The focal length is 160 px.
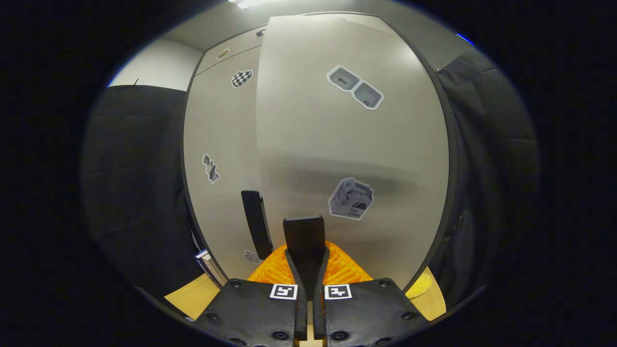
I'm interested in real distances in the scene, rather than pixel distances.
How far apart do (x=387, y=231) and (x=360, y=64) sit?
22.3cm

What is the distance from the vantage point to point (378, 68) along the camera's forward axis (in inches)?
4.53

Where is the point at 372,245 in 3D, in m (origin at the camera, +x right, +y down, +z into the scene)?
(0.083, 0.100, 0.171)

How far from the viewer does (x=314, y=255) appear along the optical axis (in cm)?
11.9

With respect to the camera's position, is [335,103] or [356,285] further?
[335,103]

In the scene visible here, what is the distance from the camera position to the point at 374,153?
145 mm

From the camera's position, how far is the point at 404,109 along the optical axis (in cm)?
12.3

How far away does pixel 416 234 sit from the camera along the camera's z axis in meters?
0.154

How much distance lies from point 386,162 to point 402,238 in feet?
0.381

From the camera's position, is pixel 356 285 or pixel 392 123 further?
pixel 392 123

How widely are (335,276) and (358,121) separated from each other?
6.04 inches

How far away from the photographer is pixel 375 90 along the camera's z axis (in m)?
0.125

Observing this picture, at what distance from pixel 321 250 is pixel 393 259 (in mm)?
137

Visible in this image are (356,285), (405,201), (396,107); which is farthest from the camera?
(405,201)

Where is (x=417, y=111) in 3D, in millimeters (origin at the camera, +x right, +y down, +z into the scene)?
(115, -79, 119)

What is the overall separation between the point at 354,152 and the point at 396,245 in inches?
5.91

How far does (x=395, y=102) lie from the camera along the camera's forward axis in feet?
0.405

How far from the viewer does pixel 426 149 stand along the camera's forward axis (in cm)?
12.8

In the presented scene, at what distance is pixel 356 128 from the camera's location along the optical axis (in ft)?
0.466

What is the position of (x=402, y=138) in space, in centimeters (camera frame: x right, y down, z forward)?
(9.5, -4.5, 13.3)

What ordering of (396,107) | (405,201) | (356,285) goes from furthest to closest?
(405,201), (396,107), (356,285)

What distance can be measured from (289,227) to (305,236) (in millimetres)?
16
